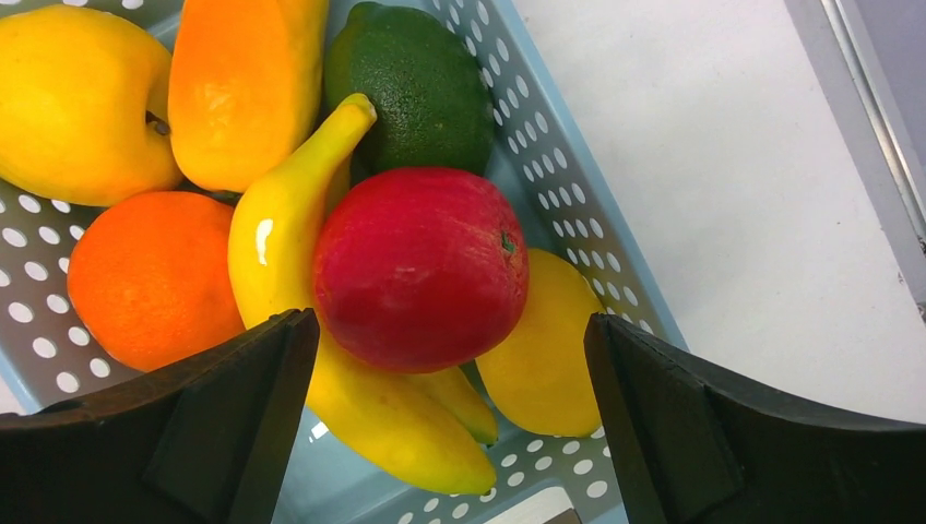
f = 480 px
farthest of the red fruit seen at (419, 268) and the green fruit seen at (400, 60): green fruit
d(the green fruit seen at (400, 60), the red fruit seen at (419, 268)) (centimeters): 8.5
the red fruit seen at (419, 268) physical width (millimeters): 74
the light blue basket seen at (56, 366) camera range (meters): 0.171
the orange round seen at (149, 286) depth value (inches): 6.6
